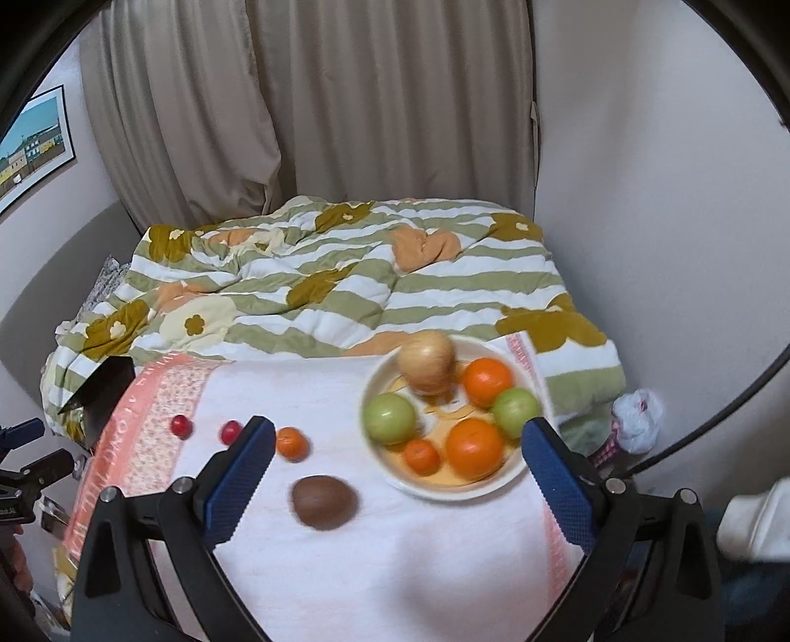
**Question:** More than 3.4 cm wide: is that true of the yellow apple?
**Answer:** Yes.

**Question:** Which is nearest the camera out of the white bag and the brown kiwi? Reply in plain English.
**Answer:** The brown kiwi, I think.

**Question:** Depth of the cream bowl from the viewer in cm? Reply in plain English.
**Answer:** Roughly 26.2 cm from the viewpoint.

